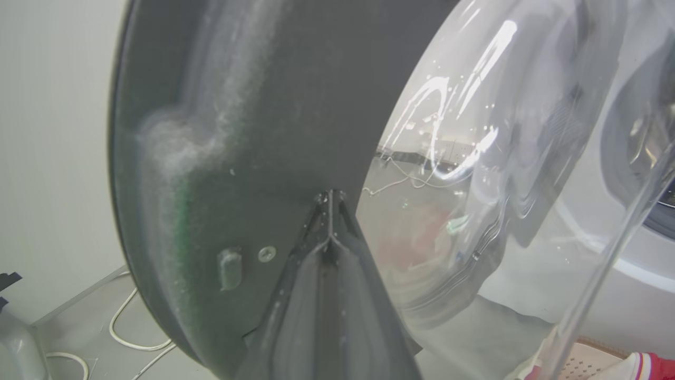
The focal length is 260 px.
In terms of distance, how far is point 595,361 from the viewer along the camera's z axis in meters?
0.38

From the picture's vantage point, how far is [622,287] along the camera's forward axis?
399 mm
